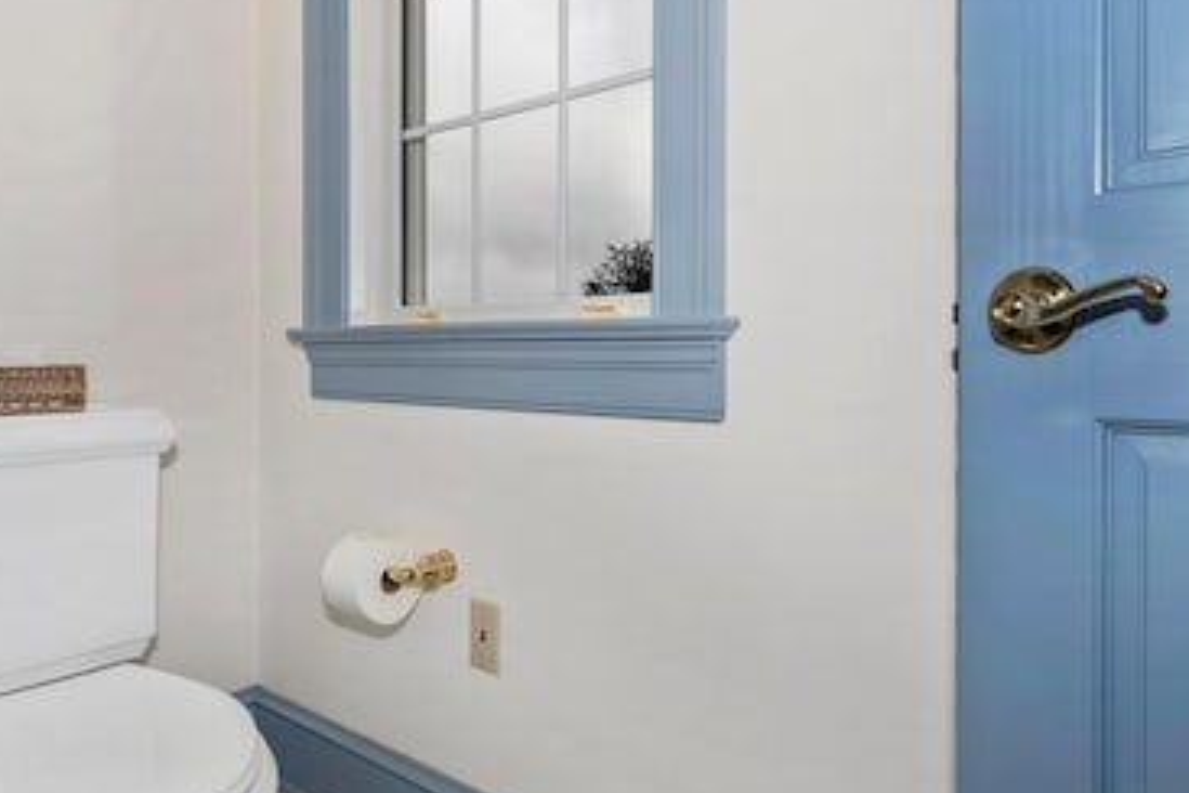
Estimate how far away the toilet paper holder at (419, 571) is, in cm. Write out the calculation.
Edge pixels: (380, 587), (459, 561)
True size ≈ 14.2 cm
Apparent size = √((459 − 380)² + (587 − 561)²) = 83 px
Focal length ≈ 870 px
Depth = focal length × true size ÷ apparent size = 870 × 14.2 ÷ 83 = 148.8 cm
